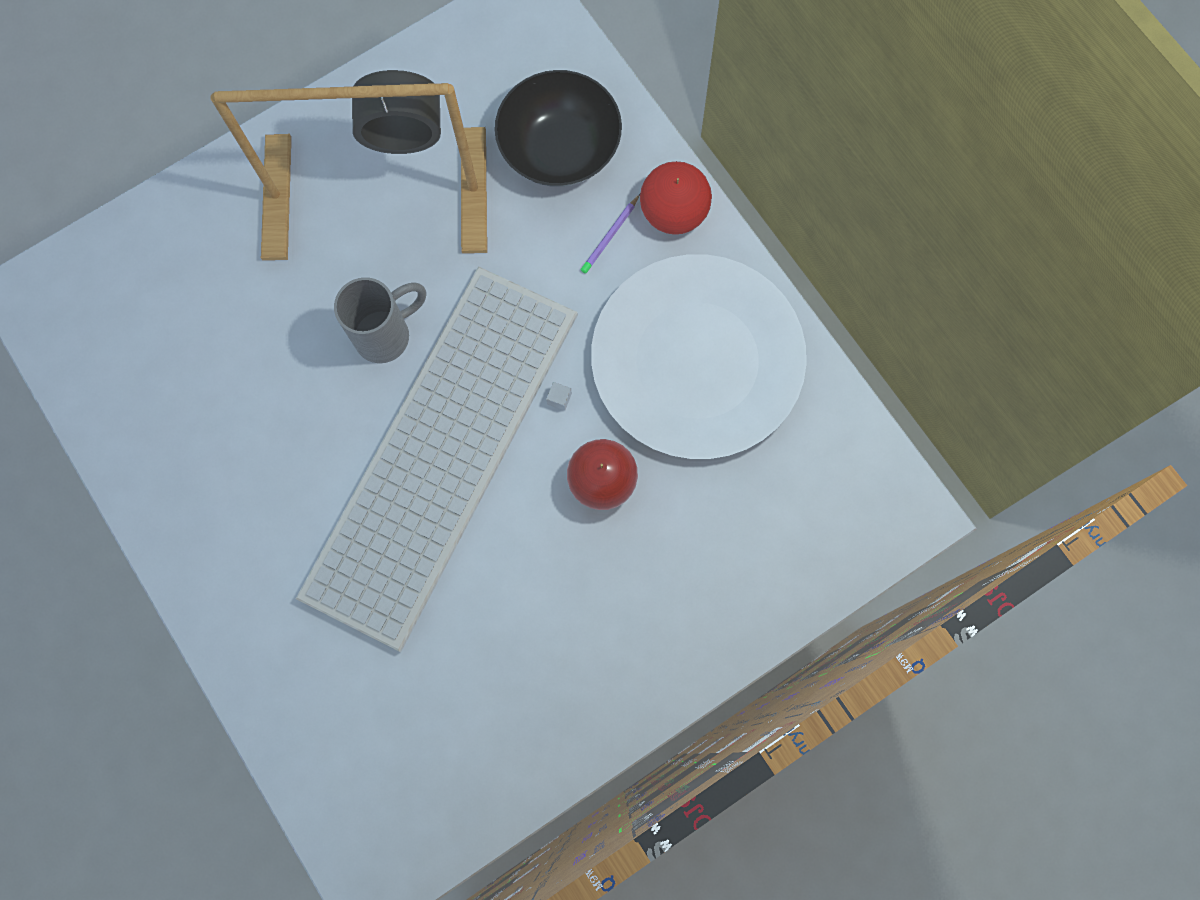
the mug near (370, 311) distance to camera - 1.44m.
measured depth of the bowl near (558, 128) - 1.50m.
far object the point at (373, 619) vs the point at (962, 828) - The point at (962, 828).
